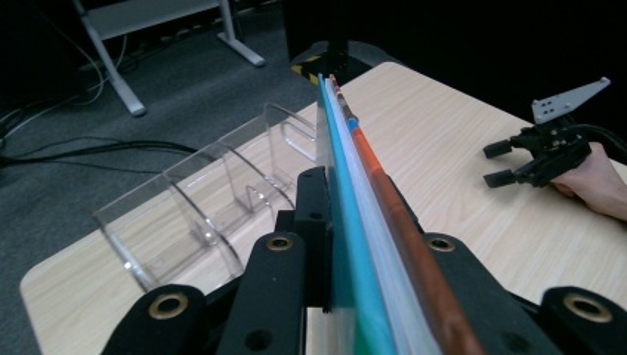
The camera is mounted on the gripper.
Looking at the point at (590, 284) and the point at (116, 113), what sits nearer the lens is the point at (590, 284).
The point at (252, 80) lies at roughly 190 cm from the camera.
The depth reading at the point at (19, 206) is 130 cm.
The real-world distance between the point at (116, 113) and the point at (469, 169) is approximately 179 cm.
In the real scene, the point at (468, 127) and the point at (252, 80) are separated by 152 cm, point to point.
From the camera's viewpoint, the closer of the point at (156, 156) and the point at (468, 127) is the point at (468, 127).
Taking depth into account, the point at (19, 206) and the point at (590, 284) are 179 cm apart.
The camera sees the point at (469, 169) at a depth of 54 cm.
